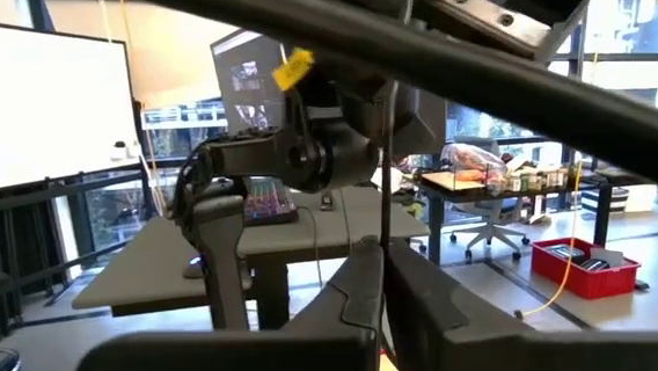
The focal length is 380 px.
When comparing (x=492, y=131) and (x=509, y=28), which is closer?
(x=509, y=28)

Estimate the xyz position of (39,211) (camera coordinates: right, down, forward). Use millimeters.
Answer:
(-1876, 171, 2508)

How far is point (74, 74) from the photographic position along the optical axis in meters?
2.407

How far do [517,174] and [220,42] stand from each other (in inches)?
66.87

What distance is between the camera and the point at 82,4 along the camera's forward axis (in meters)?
2.700

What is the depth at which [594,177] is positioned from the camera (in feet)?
7.248

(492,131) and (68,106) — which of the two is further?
(492,131)

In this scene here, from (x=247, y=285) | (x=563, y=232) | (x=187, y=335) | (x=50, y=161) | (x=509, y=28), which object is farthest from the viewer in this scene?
(x=563, y=232)

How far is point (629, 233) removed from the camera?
3.260 metres

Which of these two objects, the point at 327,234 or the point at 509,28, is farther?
the point at 327,234

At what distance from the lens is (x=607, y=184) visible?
217.1 cm

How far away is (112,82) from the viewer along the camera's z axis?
8.564 ft

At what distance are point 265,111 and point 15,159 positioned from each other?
2.007 meters

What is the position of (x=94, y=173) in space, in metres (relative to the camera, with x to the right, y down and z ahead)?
(-1.587, -0.082, 2.602)

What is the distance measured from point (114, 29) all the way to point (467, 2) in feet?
10.639

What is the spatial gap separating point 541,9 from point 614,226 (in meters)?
4.254

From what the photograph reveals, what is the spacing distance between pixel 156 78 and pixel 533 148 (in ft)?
11.429

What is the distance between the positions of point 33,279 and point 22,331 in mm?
293

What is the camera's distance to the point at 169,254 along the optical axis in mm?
980

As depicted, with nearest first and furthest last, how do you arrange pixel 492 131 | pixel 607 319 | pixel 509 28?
pixel 509 28, pixel 607 319, pixel 492 131

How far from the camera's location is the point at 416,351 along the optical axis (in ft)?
0.231

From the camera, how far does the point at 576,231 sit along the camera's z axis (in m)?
3.128

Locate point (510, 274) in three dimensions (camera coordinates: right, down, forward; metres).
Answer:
(1.336, 0.653, 2.676)
